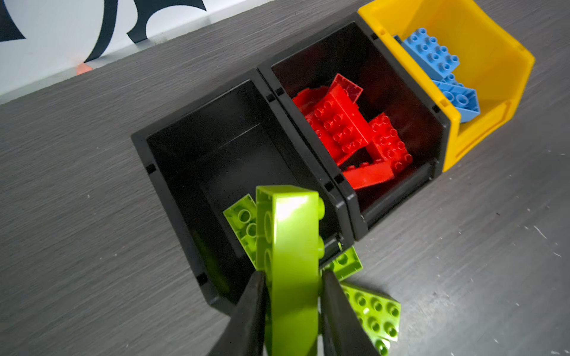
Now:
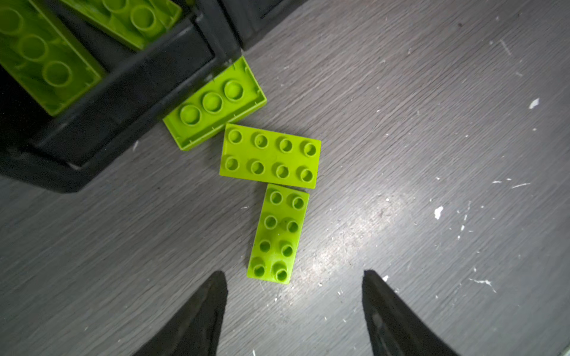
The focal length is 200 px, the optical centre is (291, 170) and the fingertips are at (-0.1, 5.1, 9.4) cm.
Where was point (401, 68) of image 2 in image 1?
[454, 244]
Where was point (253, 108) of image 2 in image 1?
[354, 272]
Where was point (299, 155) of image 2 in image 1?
[386, 314]
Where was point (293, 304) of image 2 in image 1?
out of view
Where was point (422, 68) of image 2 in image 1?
[470, 245]
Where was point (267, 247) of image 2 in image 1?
out of view
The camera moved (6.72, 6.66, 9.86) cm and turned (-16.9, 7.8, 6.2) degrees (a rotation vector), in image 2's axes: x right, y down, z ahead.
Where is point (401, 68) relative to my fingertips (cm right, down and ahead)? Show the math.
Same point in image 1: (454, 244)
Lens distortion: small, but non-square pixels can throw off triangulation
Estimated depth ~ 16.5 cm
Right of the camera ~ 9.1 cm
Down from the camera ~ -7.9 cm
From the fingertips = (right, down, depth) - fingertips = (9.1, -7.9, 16.5) - (-0.1, 5.1, 9.4) = (9.2, -13.0, 7.1) cm
Between the fingers? no
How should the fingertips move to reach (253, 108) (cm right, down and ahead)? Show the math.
Same point in image 1: (354, 272)
Lens distortion: small, but non-square pixels can throw off triangulation
Estimated depth ~ 13.2 cm
Right of the camera ~ -2.5 cm
Down from the camera ~ -3.9 cm
From the fingertips = (right, down, depth) - fingertips = (-2.5, -3.9, 13.2) - (-0.1, 5.1, 9.4) = (-2.4, -9.0, 3.8) cm
Between the fingers? no
